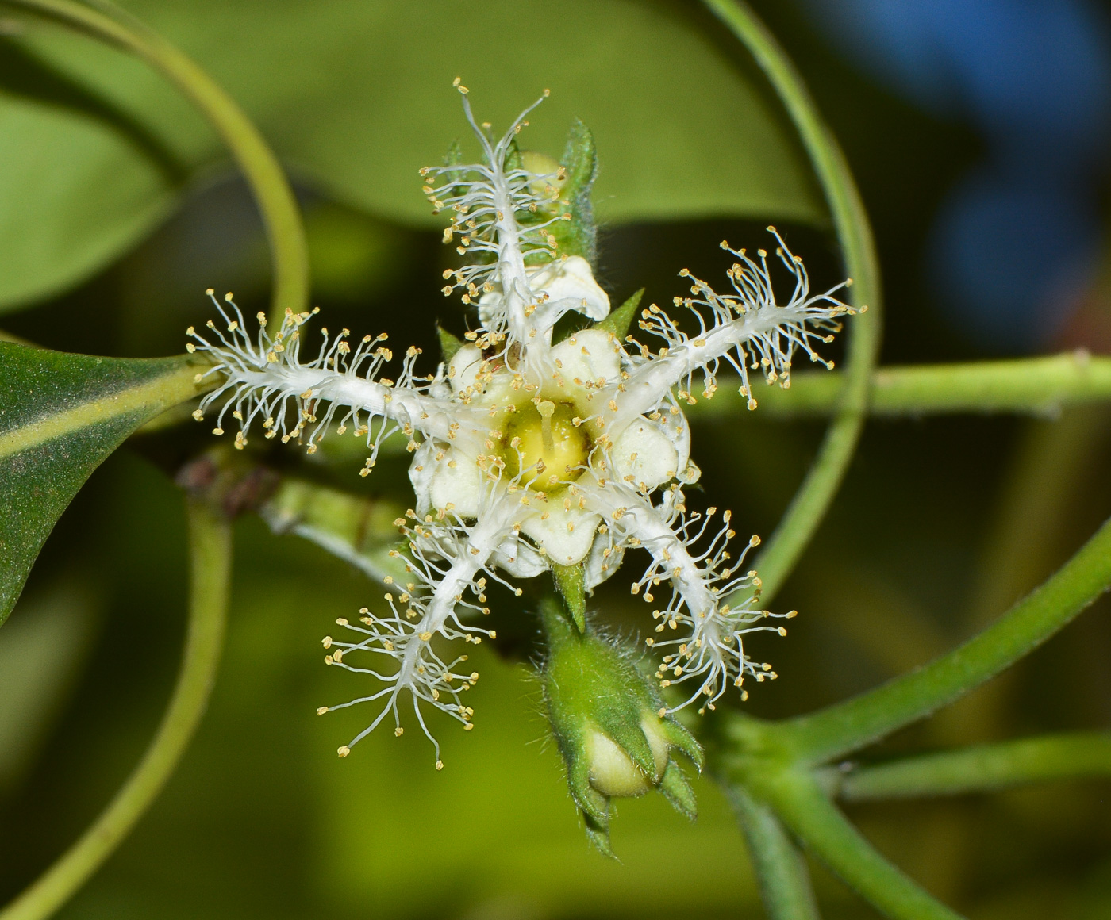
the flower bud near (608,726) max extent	1.1 cm
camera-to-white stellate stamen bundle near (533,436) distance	8.4 cm
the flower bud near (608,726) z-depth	7.3 cm
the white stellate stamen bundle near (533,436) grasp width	3.0 cm
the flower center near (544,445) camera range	8.4 cm
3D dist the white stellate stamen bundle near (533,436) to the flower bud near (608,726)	1.7 cm
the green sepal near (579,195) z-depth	7.9 cm
